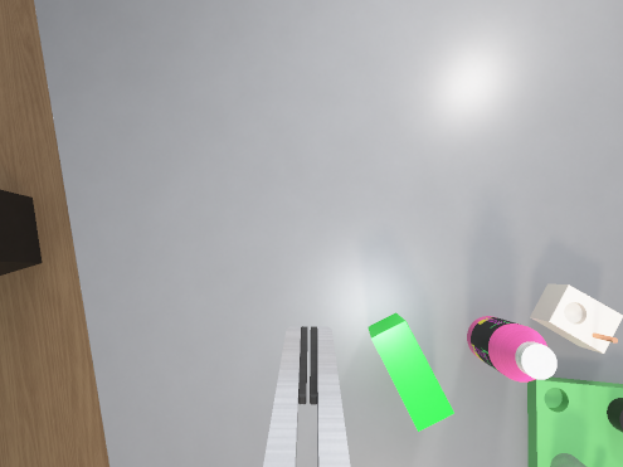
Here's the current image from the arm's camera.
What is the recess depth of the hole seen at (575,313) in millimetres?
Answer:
8
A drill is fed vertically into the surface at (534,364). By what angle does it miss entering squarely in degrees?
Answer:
0
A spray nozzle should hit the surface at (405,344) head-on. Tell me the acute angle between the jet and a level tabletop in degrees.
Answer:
90
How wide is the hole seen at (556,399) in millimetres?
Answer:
25
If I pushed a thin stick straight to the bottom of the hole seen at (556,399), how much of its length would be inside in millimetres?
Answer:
13
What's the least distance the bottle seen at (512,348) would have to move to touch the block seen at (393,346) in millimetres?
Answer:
58
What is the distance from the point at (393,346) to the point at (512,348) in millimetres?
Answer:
110
